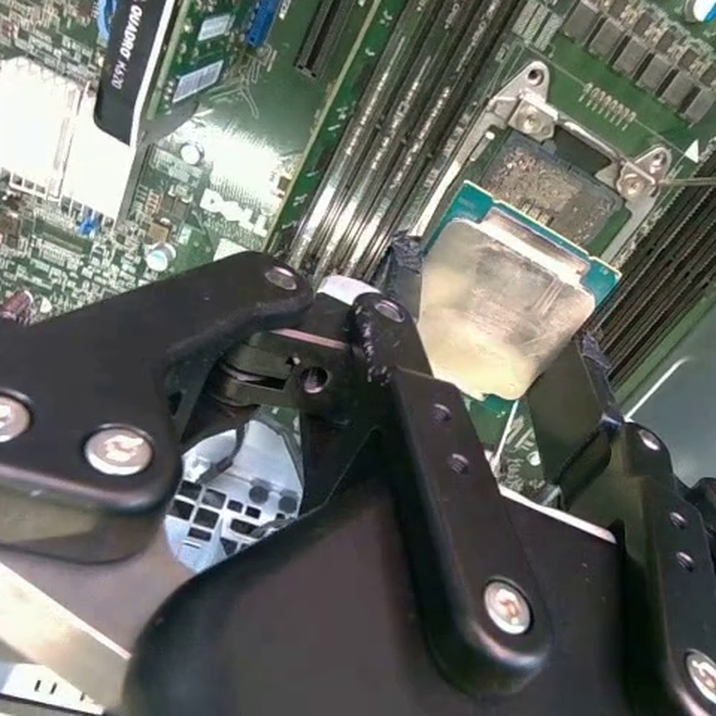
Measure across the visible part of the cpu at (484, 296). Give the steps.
True span: about 4.2 cm
Opposite edges: (423, 258), (563, 345)
Apparent span = sqrt((563 - 423)^2 + (345 - 258)^2) = 165 px
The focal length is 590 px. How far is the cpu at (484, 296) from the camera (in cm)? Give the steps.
Depth = focal length * true span / apparent span = 590 * 4.2 / 165 = 15.0 cm
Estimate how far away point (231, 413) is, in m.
0.097
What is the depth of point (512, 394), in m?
0.158
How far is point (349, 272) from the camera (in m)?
0.237
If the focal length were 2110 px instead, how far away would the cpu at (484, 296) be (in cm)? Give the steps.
Depth = focal length * true span / apparent span = 2110 * 4.2 / 165 = 53.7 cm
